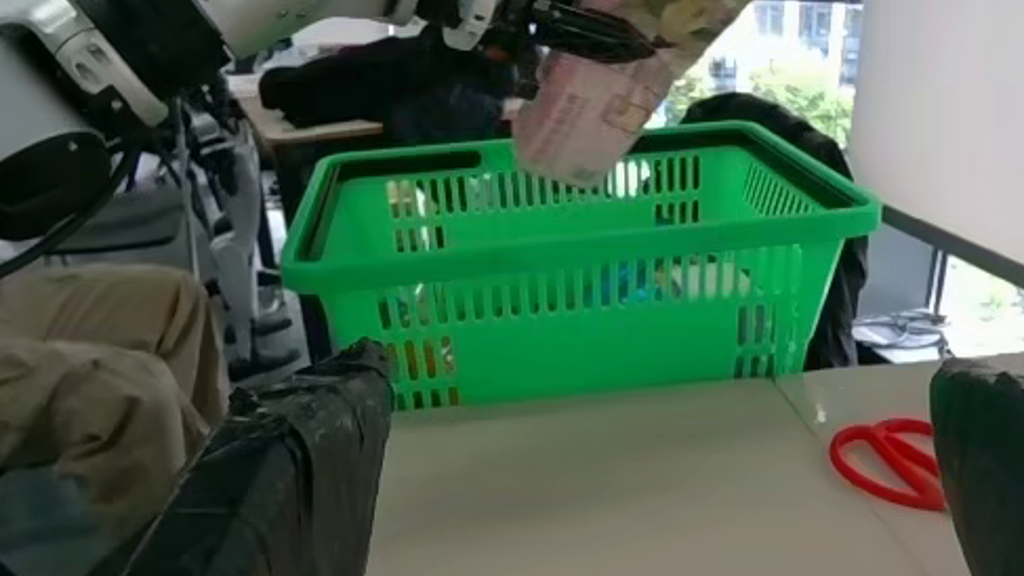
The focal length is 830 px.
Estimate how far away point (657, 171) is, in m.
0.786
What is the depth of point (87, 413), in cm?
94.5
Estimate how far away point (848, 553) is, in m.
0.418
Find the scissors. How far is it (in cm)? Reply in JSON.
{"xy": [909, 461], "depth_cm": 47.4}
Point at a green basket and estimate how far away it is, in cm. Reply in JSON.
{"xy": [507, 282], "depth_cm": 53.1}
